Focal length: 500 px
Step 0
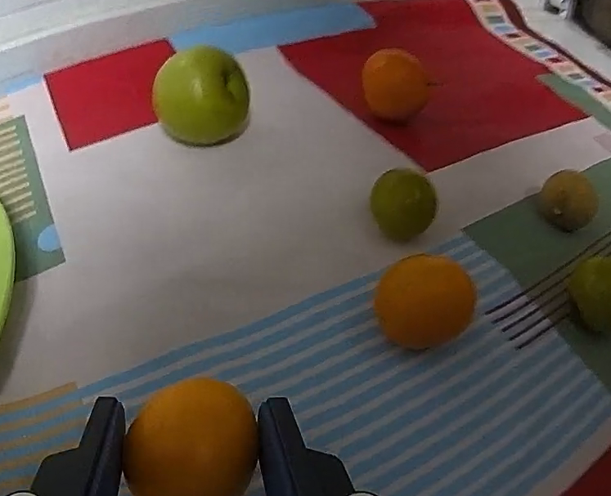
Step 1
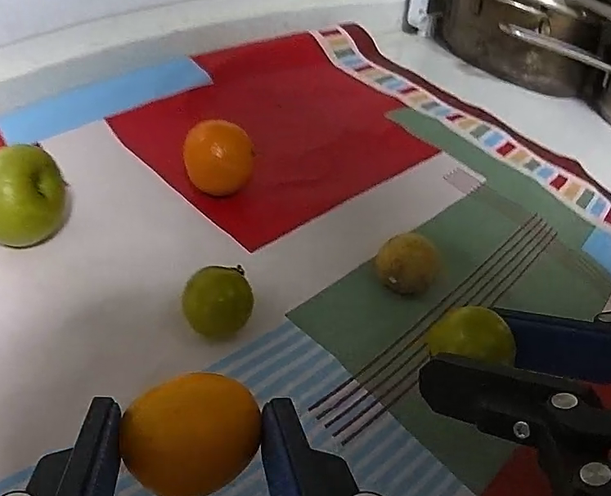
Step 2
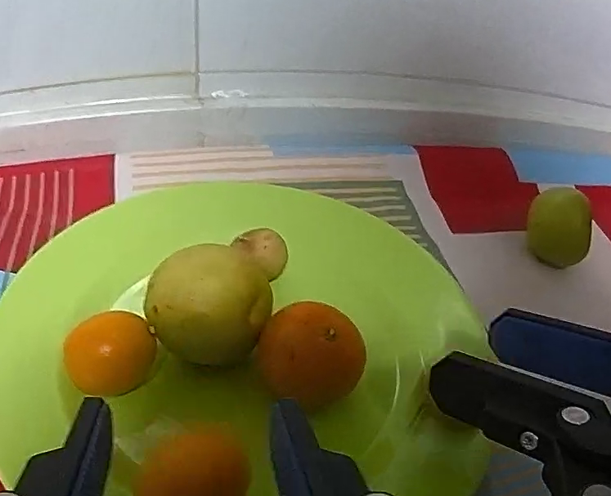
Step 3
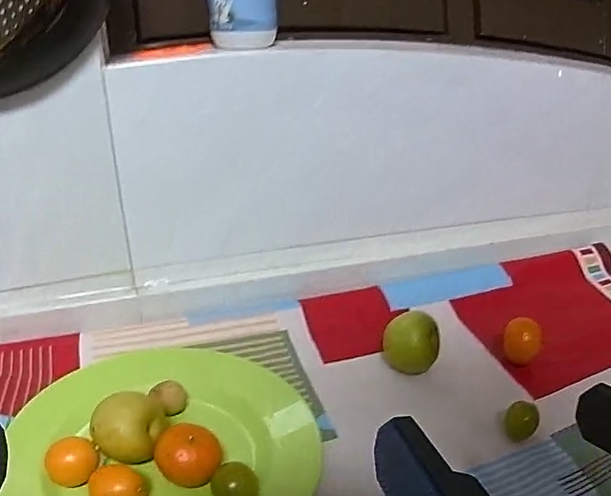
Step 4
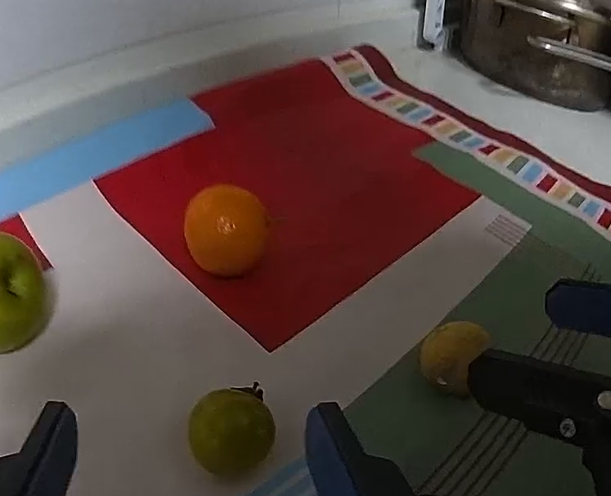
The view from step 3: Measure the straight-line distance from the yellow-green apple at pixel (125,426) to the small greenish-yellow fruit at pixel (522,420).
27.6 centimeters

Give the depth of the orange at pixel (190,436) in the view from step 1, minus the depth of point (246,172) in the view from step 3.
-34.1 centimeters

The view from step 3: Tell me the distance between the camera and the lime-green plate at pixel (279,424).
33.1 centimeters

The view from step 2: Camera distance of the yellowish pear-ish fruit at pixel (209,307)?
18.2 centimeters

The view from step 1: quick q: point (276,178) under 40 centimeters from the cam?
Yes

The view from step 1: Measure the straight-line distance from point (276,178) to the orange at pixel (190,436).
20.3 centimeters

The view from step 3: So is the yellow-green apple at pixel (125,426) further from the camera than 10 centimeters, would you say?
Yes

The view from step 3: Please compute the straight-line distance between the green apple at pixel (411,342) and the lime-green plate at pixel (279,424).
12.7 centimeters

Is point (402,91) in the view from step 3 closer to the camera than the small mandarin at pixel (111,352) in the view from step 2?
No

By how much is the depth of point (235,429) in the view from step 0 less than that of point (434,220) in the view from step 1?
17.7 centimeters

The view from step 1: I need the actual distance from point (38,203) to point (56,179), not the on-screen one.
1.8 centimeters

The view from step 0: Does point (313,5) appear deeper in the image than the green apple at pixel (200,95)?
Yes

